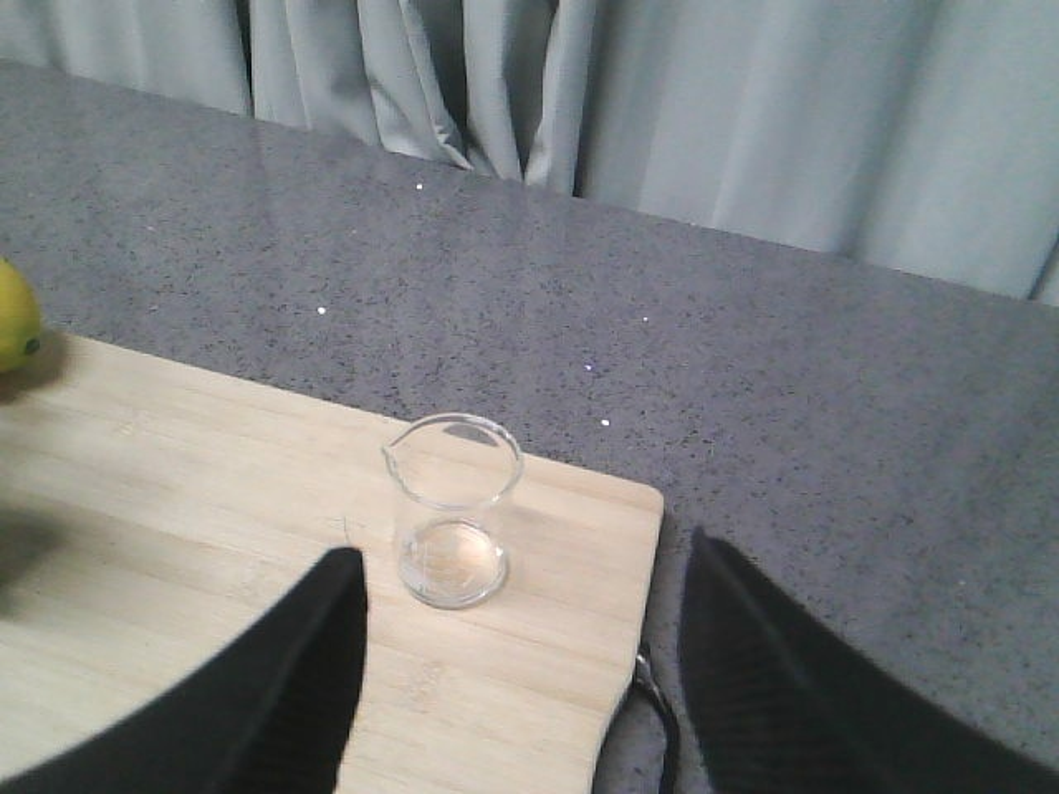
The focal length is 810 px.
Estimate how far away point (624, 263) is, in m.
0.570
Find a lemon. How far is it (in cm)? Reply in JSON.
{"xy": [20, 313], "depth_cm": 36.4}
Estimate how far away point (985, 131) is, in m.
0.544
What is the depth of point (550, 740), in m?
0.275
